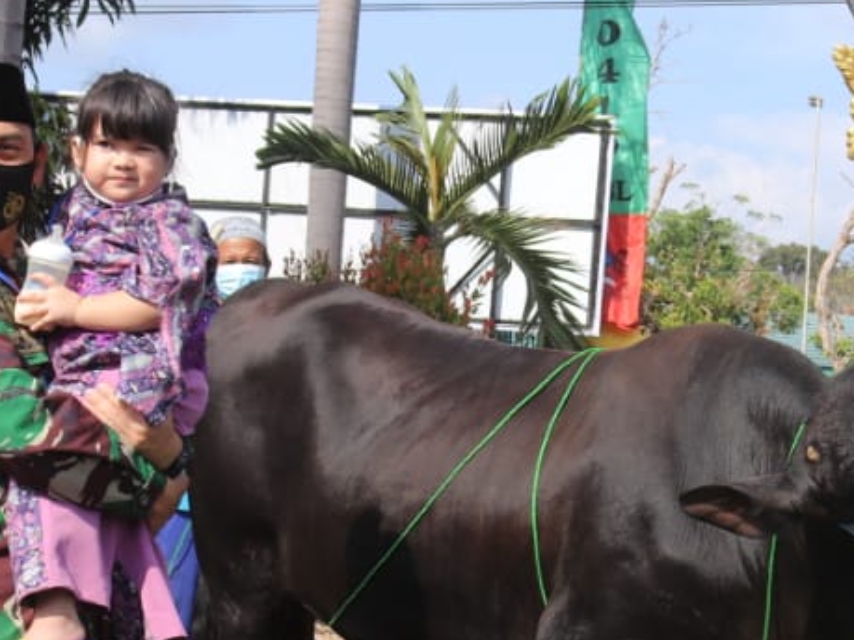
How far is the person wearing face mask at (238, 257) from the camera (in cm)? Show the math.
Edges: (233, 216), (233, 295)
Real span ≈ 31.7 cm
Apparent span = 295 - 216 = 79 px
Focal length ≈ 1870 px
Distance = focal length * real span / apparent span = 1870 * 31.7 / 79 = 750.4 cm
